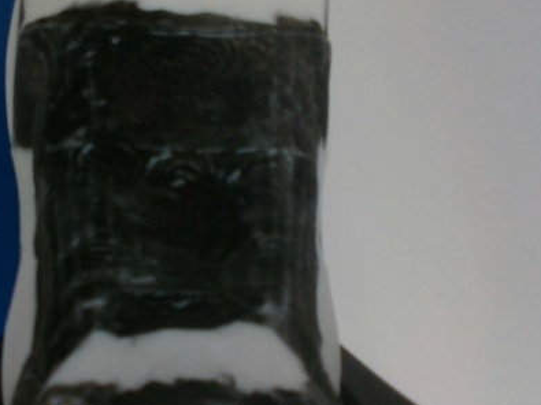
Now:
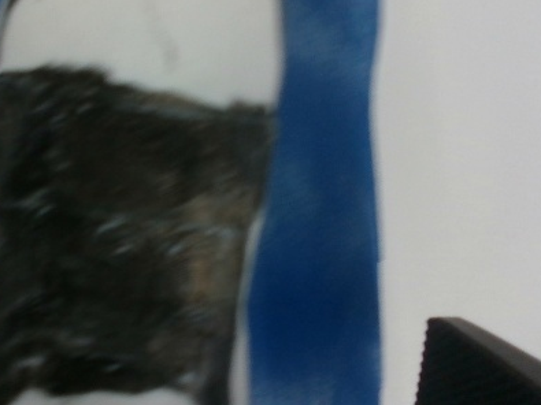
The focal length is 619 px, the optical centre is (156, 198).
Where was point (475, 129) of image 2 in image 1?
out of view
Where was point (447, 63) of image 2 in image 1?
out of view
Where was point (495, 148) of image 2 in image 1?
out of view
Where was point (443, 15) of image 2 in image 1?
out of view
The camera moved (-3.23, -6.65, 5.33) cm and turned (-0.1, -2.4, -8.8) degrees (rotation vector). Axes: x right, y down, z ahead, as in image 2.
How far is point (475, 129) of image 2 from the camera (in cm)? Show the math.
Match in image 1: out of view, so can't triangulate
Estimated depth ~ 13.7 cm
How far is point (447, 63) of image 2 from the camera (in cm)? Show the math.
Match in image 1: out of view, so can't triangulate
Estimated depth ~ 13.5 cm
